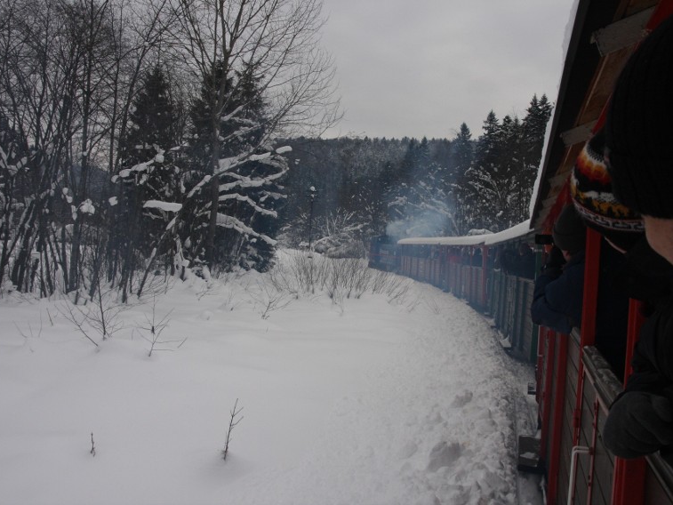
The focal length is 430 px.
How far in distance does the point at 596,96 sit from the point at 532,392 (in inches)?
171

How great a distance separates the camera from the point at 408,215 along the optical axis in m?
51.8

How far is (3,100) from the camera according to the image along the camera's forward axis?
313 inches

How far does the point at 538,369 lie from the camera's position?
204 inches

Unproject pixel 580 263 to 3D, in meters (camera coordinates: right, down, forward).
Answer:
(1.47, 0.07, 2.56)

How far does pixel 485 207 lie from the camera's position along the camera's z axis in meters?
32.5

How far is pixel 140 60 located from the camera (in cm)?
919

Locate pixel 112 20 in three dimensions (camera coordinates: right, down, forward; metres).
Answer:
(-4.45, -4.63, 8.80)

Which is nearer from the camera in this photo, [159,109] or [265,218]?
[159,109]

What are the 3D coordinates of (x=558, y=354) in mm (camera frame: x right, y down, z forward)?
(1805, 825, 3459)

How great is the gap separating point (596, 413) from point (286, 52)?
541 inches

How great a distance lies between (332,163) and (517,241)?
311 inches

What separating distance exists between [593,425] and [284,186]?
72.0ft

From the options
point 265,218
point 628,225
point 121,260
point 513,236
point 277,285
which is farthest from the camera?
point 265,218

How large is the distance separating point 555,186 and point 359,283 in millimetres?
8607

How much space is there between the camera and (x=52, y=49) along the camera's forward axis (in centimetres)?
826

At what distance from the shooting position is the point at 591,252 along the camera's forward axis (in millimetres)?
2303

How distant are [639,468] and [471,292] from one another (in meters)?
13.8

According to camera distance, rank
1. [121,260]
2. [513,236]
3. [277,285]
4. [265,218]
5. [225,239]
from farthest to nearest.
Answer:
[265,218] > [225,239] > [277,285] > [121,260] > [513,236]

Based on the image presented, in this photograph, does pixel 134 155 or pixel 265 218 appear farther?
pixel 265 218

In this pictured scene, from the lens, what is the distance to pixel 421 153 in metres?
54.9

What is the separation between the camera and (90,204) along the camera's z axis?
8.59 meters

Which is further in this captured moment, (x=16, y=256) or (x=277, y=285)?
(x=277, y=285)
